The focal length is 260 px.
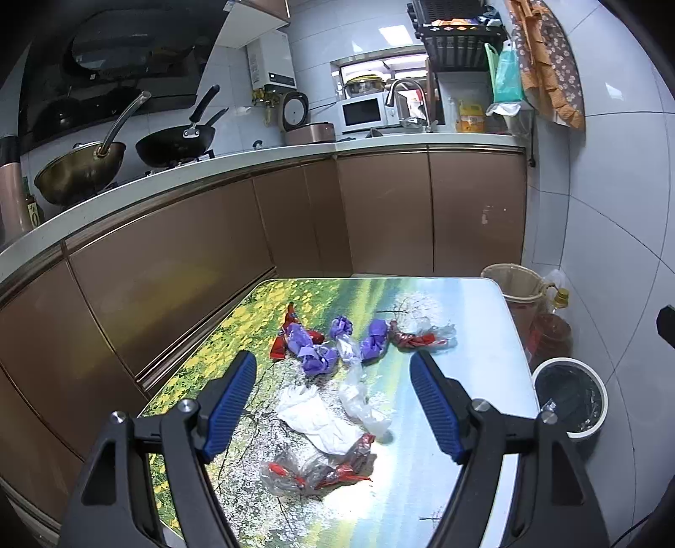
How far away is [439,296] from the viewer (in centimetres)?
48.1

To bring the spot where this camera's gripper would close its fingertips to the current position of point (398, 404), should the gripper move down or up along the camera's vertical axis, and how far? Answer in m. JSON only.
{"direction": "down", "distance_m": 0.117}

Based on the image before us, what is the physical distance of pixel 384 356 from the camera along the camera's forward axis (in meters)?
0.375

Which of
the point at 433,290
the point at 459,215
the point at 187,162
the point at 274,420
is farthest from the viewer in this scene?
the point at 459,215

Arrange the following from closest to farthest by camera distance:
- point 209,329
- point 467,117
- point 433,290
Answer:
point 433,290 → point 209,329 → point 467,117

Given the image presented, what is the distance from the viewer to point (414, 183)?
3.520 feet

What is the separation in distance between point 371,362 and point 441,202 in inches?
37.32

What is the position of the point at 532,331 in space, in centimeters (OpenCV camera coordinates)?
(66.0, 16.0, 66.9)

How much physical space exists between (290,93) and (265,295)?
1.482 meters

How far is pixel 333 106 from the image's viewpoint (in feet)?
4.912

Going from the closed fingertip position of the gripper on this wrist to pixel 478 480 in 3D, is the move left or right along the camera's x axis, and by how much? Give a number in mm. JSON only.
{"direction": "right", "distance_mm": 36}

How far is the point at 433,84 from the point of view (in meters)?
1.143

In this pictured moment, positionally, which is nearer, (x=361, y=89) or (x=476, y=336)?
(x=476, y=336)

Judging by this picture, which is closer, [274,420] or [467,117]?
[274,420]

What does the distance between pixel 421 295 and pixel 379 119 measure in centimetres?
141.8

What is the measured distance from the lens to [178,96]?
789mm

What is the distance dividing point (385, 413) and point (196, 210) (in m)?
0.588

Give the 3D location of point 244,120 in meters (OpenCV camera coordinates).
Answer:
(-0.541, -0.992, 1.278)

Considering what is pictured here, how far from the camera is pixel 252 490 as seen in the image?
0.209 m

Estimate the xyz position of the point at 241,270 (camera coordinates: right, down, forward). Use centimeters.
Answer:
(-26.9, -3.8, 71.7)

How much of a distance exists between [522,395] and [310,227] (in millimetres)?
935

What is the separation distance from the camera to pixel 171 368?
0.504m

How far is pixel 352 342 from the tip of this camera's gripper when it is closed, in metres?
0.258

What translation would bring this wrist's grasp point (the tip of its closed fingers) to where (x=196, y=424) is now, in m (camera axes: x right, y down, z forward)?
(-0.045, 0.011, -0.064)

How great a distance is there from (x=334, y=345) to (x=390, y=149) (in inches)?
38.36

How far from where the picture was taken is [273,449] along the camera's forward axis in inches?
10.22

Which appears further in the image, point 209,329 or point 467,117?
point 467,117
